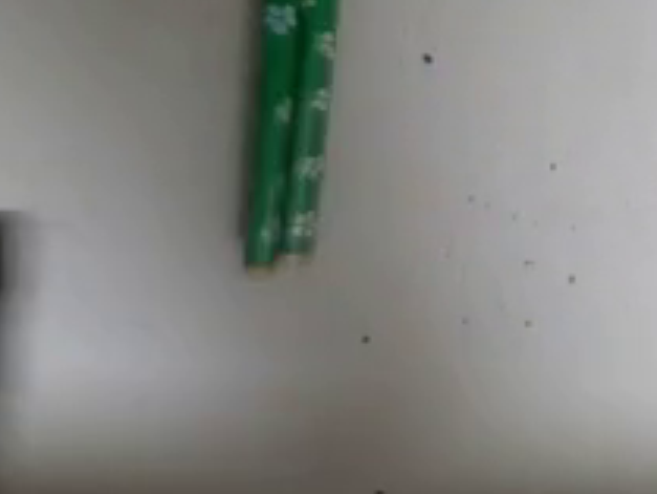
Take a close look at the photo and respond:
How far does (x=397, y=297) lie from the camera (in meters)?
0.203

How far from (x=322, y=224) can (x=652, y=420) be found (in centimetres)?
9.0

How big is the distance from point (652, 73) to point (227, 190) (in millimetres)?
80

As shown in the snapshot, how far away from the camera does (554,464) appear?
0.748 feet

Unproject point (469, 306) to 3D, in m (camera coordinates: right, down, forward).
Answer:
(0.028, 0.012, 0.206)

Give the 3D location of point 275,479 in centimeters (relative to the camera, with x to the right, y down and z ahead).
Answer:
(-1.2, 4.9, 21.8)

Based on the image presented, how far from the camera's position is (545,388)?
219 millimetres

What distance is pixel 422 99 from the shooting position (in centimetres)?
18.5

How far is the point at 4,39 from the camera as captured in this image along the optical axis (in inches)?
6.72

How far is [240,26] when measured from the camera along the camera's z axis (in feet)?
0.574

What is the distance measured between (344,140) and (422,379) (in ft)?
0.183

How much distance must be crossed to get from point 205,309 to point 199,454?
1.35 inches

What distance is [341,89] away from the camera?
18.2 cm

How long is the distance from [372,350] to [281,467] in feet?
0.109

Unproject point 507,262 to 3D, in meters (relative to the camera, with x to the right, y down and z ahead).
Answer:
(0.035, 0.003, 0.203)

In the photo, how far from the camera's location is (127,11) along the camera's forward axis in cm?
17.1

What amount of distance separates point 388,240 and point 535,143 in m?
0.033

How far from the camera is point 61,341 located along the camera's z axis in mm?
197
